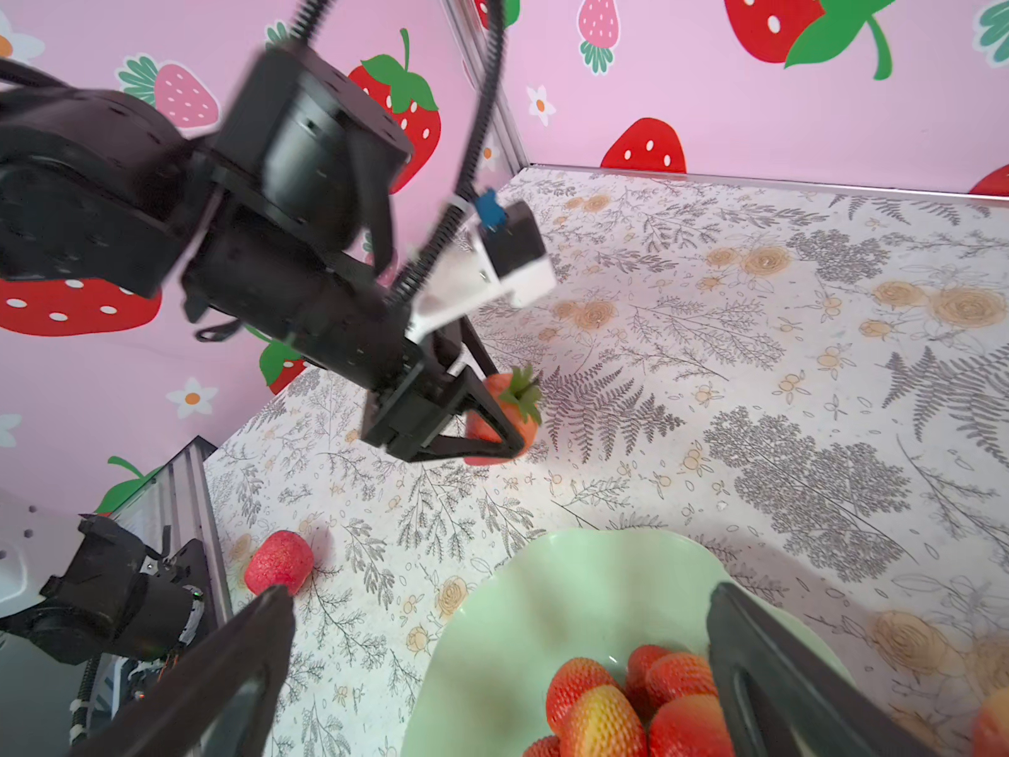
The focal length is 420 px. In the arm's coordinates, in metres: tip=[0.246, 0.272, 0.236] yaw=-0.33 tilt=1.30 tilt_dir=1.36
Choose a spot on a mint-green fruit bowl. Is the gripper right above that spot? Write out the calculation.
Mint-green fruit bowl: at (593, 595)
Where the gripper would land: (611, 714)
Gap right in the picture ≈ -0.012 m
Gap up in the picture ≈ 0.066 m
Picture right, in the arm's axes = (cos(yaw), sin(yaw)) = (cos(-0.33), sin(-0.33)) = (0.946, -0.324)
Picture up, in the arm's axes = (-sin(yaw), cos(yaw)) = (0.324, 0.946)
Move = gap right · picture right + gap up · picture up = -0.012 · (0.946, -0.324) + 0.066 · (0.324, 0.946) = (0.010, 0.066) m
Target = tip + move = (0.246, 0.272) + (0.010, 0.066) = (0.256, 0.338) m
Distance to move = √(0.010² + 0.066²) = 0.067 m
Lined up (within 0.02 m)? 0.067 ≥ 0.02, so no
